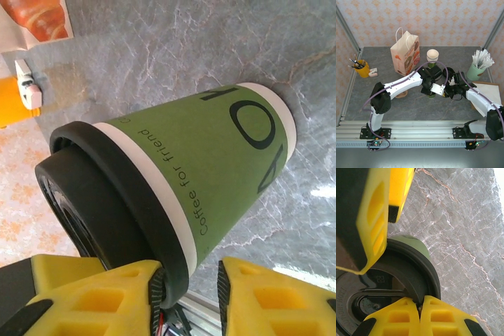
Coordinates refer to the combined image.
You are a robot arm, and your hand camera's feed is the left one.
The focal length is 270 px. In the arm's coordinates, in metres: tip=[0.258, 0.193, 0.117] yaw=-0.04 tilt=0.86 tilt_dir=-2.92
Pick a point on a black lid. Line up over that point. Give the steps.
Black lid: pixel (101, 203)
Where the gripper would land: (189, 268)
Gap right in the image ~ -0.026 m
Gap up in the image ~ 0.022 m
Image right, in the arm's axes = (cos(yaw), sin(yaw)) = (cos(-0.04), sin(-0.04)) = (0.999, -0.040)
Image up, in the arm's axes = (-sin(yaw), cos(yaw)) = (0.040, 0.999)
Move = gap right * image right + gap up * image up = -0.026 * (0.999, -0.040) + 0.022 * (0.040, 0.999) = (-0.025, 0.023) m
New position = tip + move = (0.258, 0.193) + (-0.025, 0.023) = (0.233, 0.216) m
Length of the move = sqrt((-0.025)**2 + 0.023**2) = 0.034 m
Lined up before the move (within 0.02 m)? 0.034 >= 0.02, so no
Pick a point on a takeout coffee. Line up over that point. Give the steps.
Takeout coffee: pixel (199, 161)
Where the gripper would land: (189, 268)
Gap right in the image ~ -0.021 m (measured in the arm's xy plane; from this camera angle, the point appears right of the landing spot)
Gap up in the image ~ 0.023 m
Image right, in the arm's axes = (cos(yaw), sin(yaw)) = (cos(-0.04), sin(-0.04)) = (0.999, -0.040)
Image up, in the arm's axes = (-sin(yaw), cos(yaw)) = (0.040, 0.999)
Move = gap right * image right + gap up * image up = -0.021 * (0.999, -0.040) + 0.023 * (0.040, 0.999) = (-0.020, 0.024) m
New position = tip + move = (0.258, 0.193) + (-0.020, 0.024) = (0.238, 0.217) m
Length of the move = sqrt((-0.020)**2 + 0.024**2) = 0.031 m
Lined up before the move (within 0.02 m)? 0.031 >= 0.02, so no
